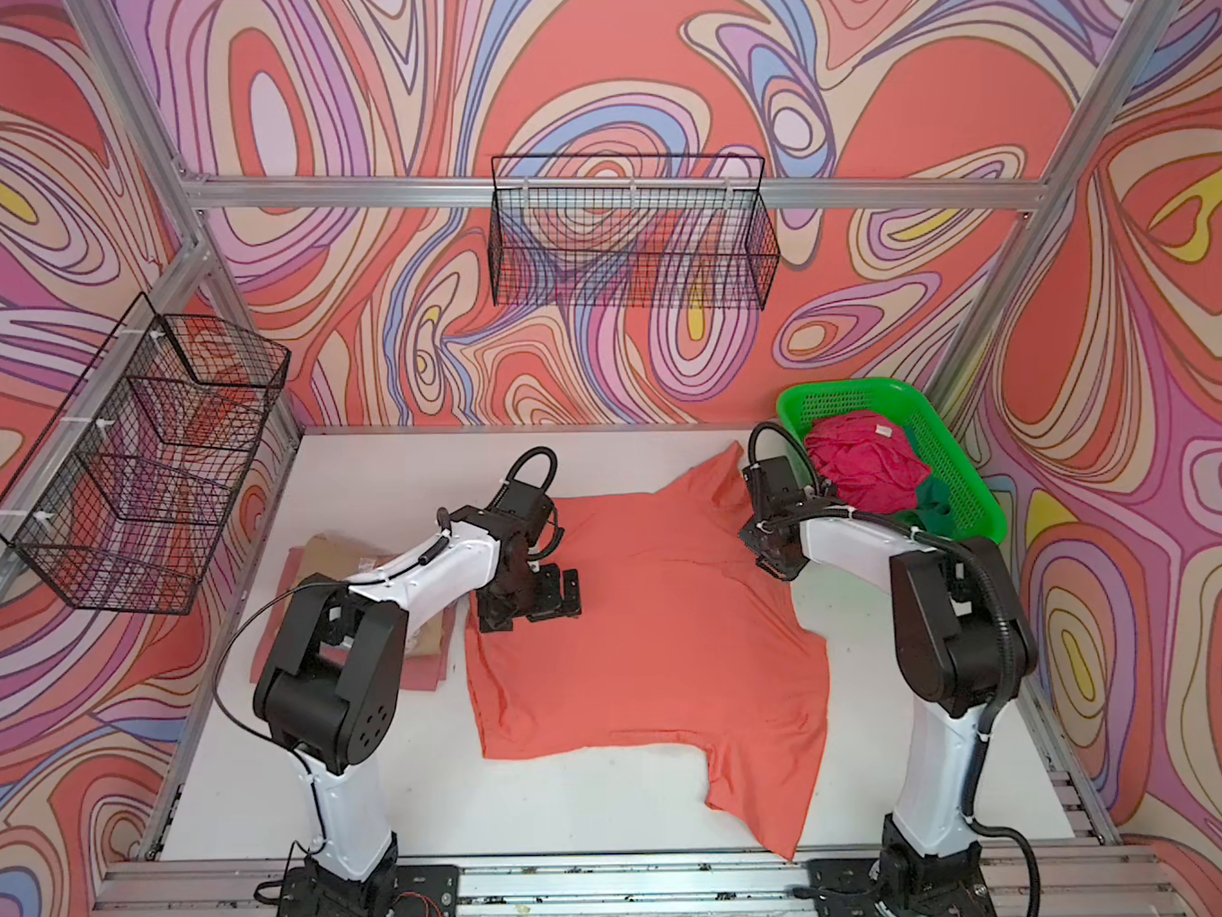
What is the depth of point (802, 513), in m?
0.75
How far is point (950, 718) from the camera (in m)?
0.56
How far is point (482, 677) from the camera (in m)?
0.92
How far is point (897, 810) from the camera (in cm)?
67.3
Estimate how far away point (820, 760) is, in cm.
84.9
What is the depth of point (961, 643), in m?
0.55
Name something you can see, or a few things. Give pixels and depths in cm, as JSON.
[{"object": "aluminium front rail", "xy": [1039, 894], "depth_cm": 70.6}]
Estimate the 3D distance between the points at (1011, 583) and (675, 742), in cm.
45.2
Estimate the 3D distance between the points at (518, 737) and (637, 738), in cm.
15.5
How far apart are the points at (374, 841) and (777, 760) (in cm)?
49.9
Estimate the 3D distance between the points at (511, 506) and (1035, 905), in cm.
71.7
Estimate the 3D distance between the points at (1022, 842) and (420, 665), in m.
0.74
